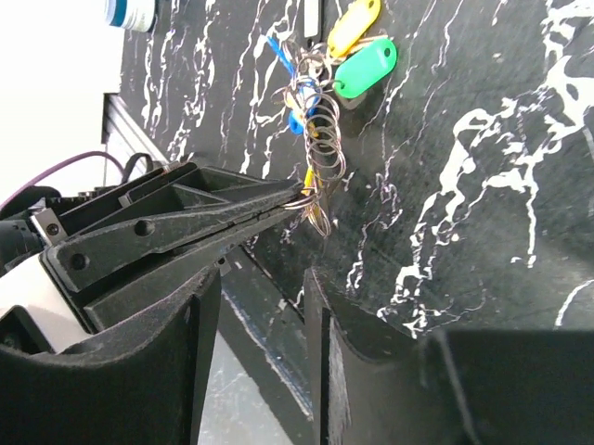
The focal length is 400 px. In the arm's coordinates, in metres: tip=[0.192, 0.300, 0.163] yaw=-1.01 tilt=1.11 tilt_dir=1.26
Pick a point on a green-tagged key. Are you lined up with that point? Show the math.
Green-tagged key: at (368, 65)
Going straight down, the gripper lands at: (460, 237)
Offset right in the picture ≈ -0.062 m
Offset up in the picture ≈ 0.110 m
Picture right, in the arm's axes = (cos(yaw), sin(yaw)) = (cos(-1.01), sin(-1.01)) = (0.532, -0.847)
Picture up, in the arm's axes = (-sin(yaw), cos(yaw)) = (0.847, 0.532)
Move = offset right · picture right + offset up · picture up = -0.062 · (0.532, -0.847) + 0.110 · (0.847, 0.532) = (0.060, 0.111) m
Target = tip + move = (0.192, 0.300) + (0.060, 0.111) = (0.252, 0.411) m
Distance to move = √(0.060² + 0.111²) = 0.126 m
Lined up (within 0.02 m)? 0.126 ≥ 0.02, so no
